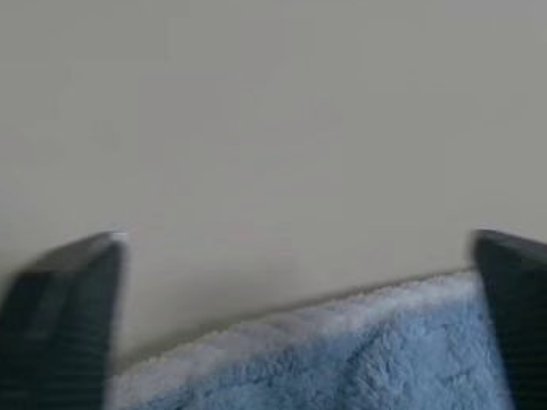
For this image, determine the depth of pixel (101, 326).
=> approximately 0.087 m
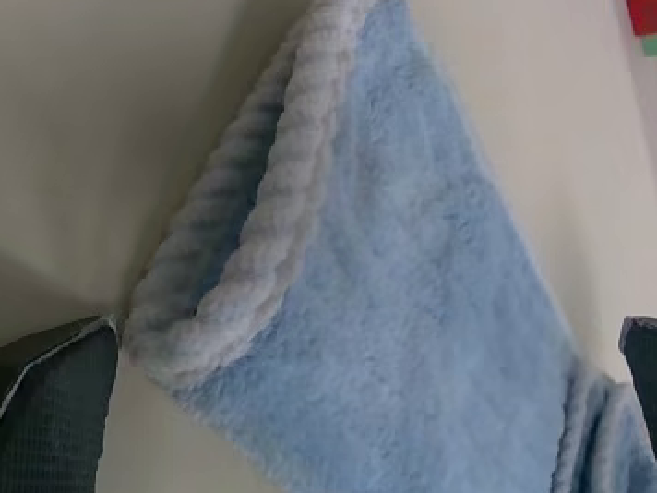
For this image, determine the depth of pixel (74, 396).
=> approximately 0.079 m
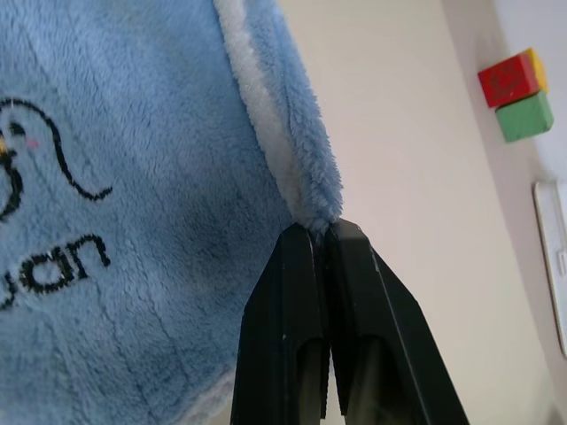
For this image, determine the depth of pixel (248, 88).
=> approximately 0.105 m
